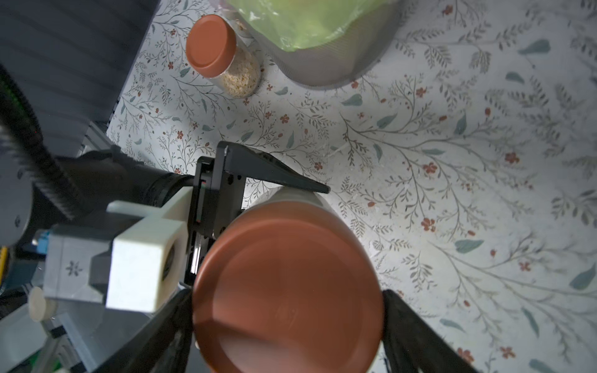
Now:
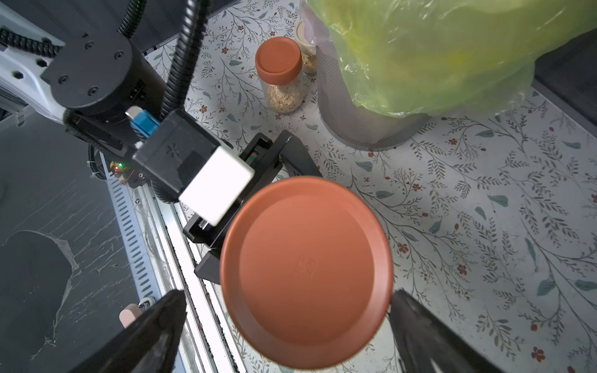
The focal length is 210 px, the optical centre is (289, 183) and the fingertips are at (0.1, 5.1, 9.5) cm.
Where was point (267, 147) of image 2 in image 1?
[211, 170]
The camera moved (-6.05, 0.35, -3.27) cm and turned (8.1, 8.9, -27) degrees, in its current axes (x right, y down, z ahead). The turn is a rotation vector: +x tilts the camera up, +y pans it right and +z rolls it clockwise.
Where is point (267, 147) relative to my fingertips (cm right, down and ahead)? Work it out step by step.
Match in image 1: (211, 170)
Lens distortion: small
Without the rotation = (211, 170) rotated by (-8.1, -8.9, 27) degrees = (182, 155)
Parallax in x = 182 - 267 = -85 px
Pixels from centre = 182 - 289 = -107 px
Depth = (focal length * move right - pixels from centre * move ahead) / parallax = (210 * (-6.05) - (-107) * (-3.27)) / (-85) = (-1270.5 - 349.89) / (-85) = -1620.39 / (-85) = 19.1 cm
Right of the camera: about -2.0 cm
Down from the camera: about -3.0 cm
Offset = (right, down, depth) - fingertips = (-2.0, -3.0, 19.1) - (0.1, 5.1, 9.5) = (-2.1, -8.1, 9.6) cm
If I closed now, would that point be between the fingertips? no
